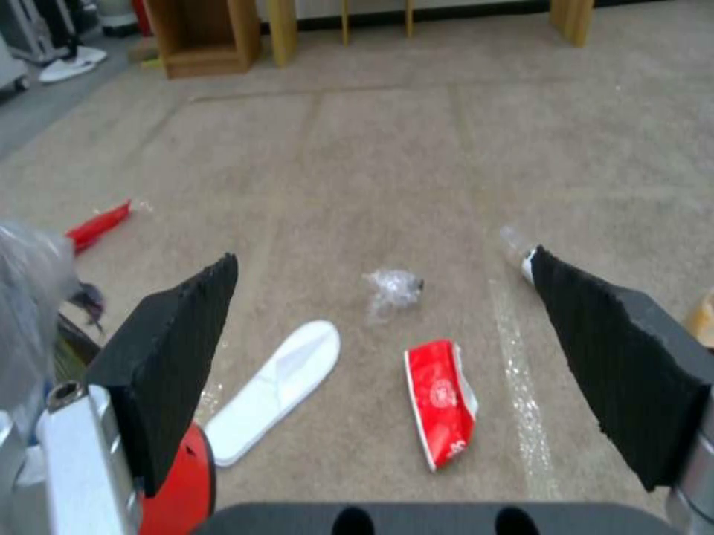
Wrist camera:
Of the surface at (454, 77) and the surface at (559, 441), the one with the larger depth is the surface at (454, 77).
The surface at (248, 39) appears at a camera distance of 1715 millimetres.
Comparing how far the surface at (472, 122) and the surface at (503, 27) are from the camera, the farther is the surface at (503, 27).
The surface at (496, 199) lies at roughly 932 millimetres from the camera.
The camera depth at the surface at (445, 253) is 828 millimetres.
The Euclidean distance from the surface at (472, 122) to the surface at (496, 199) measures 349 millimetres.
